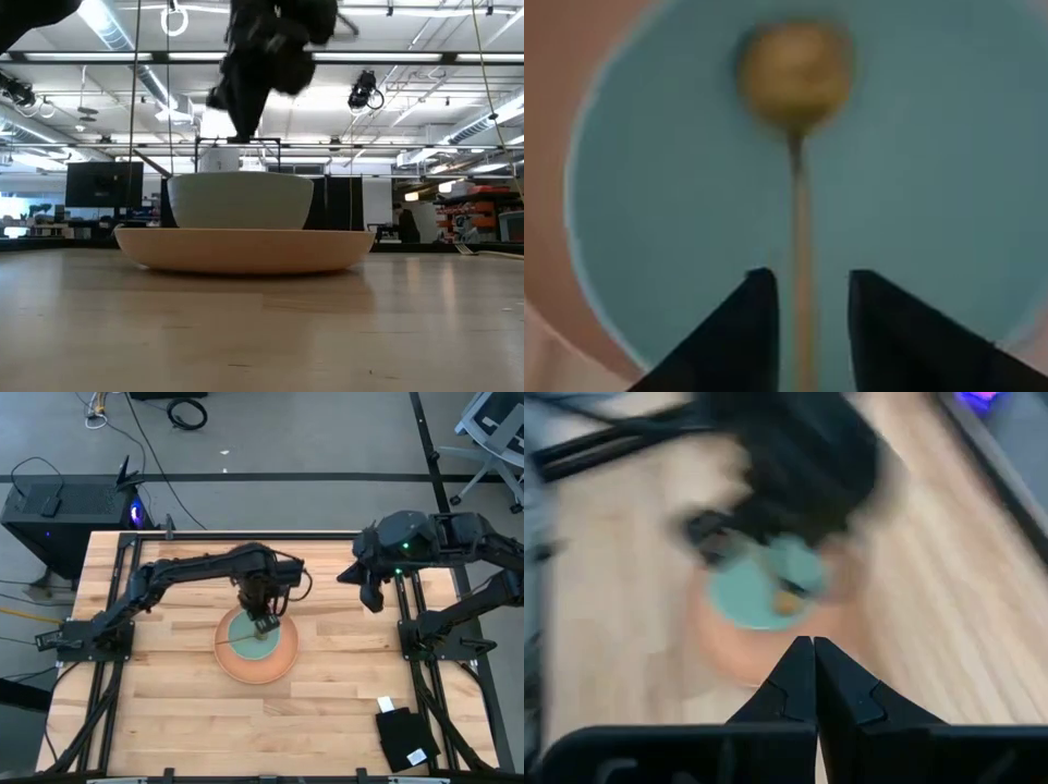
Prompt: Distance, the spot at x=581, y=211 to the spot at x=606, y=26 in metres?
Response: 0.083

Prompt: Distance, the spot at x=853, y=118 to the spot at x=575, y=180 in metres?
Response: 0.102

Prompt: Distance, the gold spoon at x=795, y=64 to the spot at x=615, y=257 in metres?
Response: 0.080

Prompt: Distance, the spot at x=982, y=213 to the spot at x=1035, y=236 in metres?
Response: 0.018

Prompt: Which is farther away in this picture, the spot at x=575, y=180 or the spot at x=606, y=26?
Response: spot at x=606, y=26

